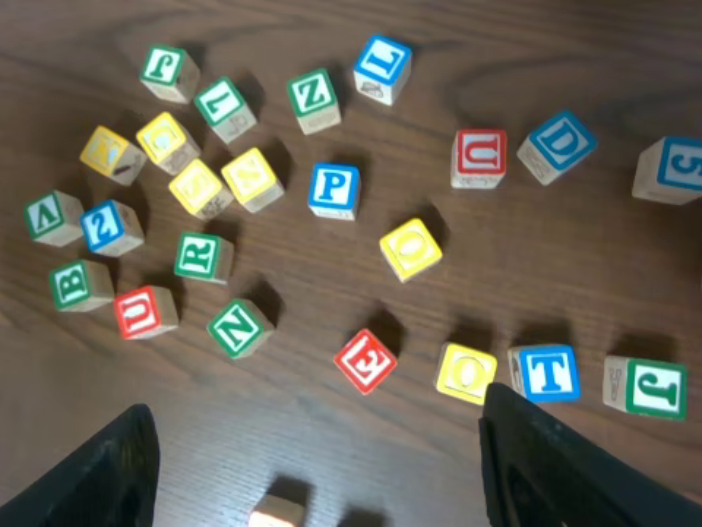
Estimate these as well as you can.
After rotating the image 360 degrees, is the cube at (334, 183) on the left or right of the wooden block at (54, 211)? -> right
Starting at the cube at (334, 183) and applying the offset to the wooden block at (54, 211) twice, on which side of the wooden block at (54, 211) do you land, right or left? -> left
